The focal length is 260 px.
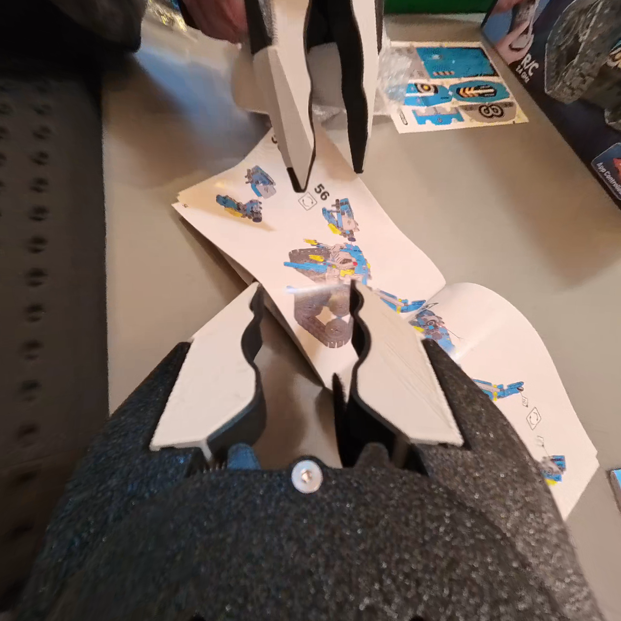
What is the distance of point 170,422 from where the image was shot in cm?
6.6

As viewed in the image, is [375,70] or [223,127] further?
[223,127]

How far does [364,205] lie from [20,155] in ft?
0.795

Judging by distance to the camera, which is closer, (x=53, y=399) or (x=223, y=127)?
(x=53, y=399)

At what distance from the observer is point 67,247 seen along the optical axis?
0.162 metres

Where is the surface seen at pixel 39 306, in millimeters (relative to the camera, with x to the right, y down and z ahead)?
(-154, -2, 148)

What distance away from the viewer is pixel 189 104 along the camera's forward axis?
229mm

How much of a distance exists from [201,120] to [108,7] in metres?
0.080

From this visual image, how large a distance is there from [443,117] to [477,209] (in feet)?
0.372

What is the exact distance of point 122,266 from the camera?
7.08 inches

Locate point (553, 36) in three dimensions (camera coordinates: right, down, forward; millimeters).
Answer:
(254, -287, 273)

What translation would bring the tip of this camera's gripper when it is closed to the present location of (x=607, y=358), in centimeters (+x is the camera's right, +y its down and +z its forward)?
(24.9, 5.6, 6.6)

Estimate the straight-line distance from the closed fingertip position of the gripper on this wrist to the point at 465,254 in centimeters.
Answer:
16.0

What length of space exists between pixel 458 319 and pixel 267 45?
0.590 feet

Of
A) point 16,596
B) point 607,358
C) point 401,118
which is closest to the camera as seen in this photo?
point 16,596

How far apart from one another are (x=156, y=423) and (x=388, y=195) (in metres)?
0.240

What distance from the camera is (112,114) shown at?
0.214 m

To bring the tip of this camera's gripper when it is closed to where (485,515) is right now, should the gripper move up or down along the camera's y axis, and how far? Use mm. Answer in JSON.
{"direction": "down", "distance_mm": 54}

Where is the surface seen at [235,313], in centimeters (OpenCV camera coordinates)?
(-3.0, 0.1, 10.5)

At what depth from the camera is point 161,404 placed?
7.0 centimetres

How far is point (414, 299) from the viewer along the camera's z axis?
204 mm

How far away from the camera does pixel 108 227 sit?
0.186 meters

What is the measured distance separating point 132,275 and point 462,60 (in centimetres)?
42.8

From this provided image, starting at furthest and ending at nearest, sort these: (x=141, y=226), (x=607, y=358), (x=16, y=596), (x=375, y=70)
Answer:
(x=607, y=358) > (x=141, y=226) > (x=375, y=70) > (x=16, y=596)

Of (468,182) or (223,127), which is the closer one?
(223,127)

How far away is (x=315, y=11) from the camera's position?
0.510 ft

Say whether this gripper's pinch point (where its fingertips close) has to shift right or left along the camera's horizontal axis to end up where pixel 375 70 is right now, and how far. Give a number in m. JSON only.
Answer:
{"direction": "right", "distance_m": 0.042}
